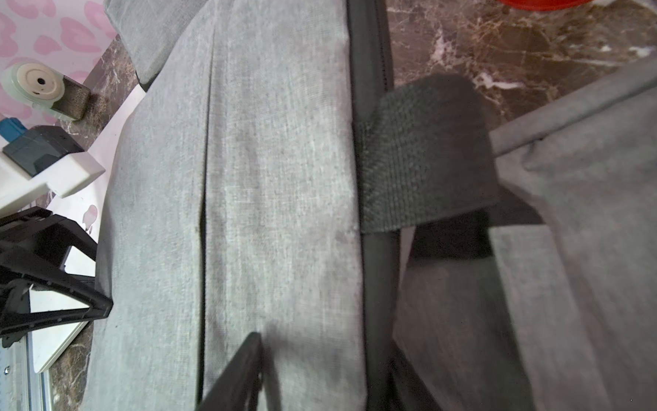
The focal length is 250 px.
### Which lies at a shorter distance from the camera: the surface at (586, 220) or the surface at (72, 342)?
The surface at (586, 220)

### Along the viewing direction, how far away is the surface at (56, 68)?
18.5 in

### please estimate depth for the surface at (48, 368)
11.5 in

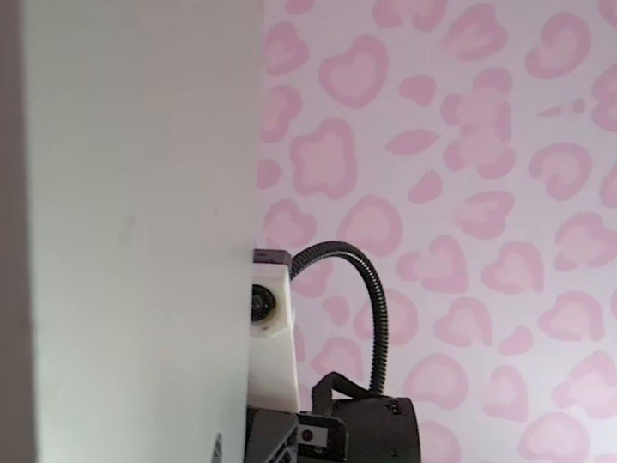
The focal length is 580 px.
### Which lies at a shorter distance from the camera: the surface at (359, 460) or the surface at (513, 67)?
The surface at (359, 460)

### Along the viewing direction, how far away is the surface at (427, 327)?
31.3 in

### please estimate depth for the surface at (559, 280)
31.1 in

